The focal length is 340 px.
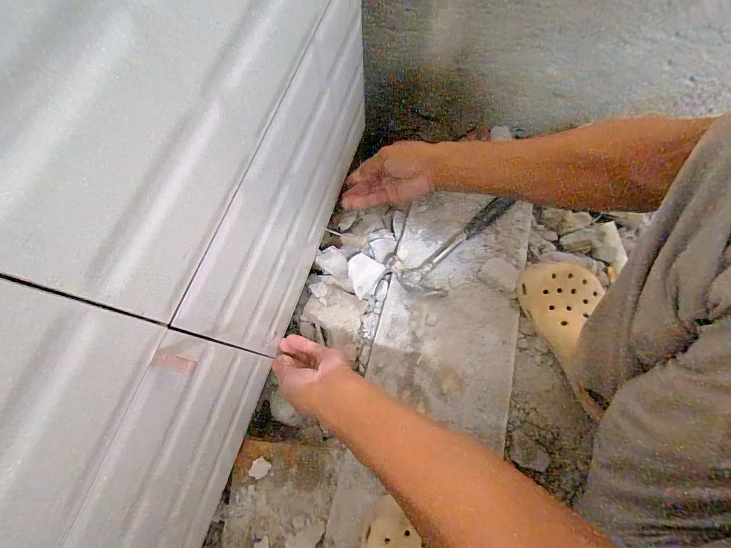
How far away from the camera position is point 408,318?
0.497 m

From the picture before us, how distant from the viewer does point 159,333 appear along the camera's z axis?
0.209 metres

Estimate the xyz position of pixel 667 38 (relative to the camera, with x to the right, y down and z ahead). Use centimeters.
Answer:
(36.8, -28.7, 41.3)

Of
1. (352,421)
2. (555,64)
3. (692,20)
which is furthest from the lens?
(555,64)

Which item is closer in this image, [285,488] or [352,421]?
[352,421]

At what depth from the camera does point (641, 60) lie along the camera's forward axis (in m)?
0.443

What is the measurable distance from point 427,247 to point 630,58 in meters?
0.359

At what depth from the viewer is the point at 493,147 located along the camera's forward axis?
40.1 centimetres

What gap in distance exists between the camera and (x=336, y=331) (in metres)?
0.502

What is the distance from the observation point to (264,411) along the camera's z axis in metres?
0.498

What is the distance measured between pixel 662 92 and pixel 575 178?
0.264 metres

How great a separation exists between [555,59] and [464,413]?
0.504 metres

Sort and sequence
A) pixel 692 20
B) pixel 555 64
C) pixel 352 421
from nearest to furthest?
pixel 352 421 → pixel 692 20 → pixel 555 64

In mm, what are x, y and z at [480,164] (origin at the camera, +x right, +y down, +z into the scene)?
(140, -134, 413)

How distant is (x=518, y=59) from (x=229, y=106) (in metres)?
0.460

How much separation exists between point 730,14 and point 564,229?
0.281m

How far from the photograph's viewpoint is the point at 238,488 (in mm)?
437

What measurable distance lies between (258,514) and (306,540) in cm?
6.9

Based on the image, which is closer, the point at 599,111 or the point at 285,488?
the point at 285,488

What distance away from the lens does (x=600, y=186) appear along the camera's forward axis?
0.353 metres

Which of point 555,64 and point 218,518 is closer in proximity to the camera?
point 218,518

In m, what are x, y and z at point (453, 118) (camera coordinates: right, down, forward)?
(0.159, -0.281, 0.610)

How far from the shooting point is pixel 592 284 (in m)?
0.462
